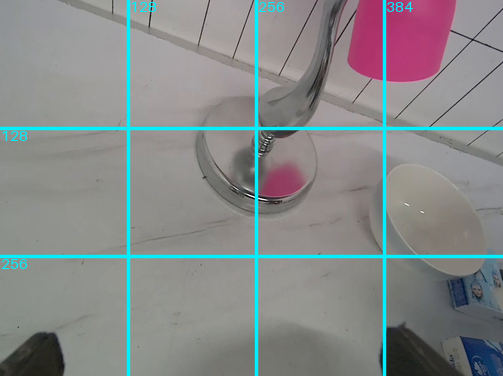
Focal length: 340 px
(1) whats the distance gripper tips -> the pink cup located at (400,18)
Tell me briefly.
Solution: 0.277 m away.
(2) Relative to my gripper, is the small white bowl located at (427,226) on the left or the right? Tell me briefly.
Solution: Going by the photo, right.
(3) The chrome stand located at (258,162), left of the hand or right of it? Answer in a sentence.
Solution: Pretty sure it's right.
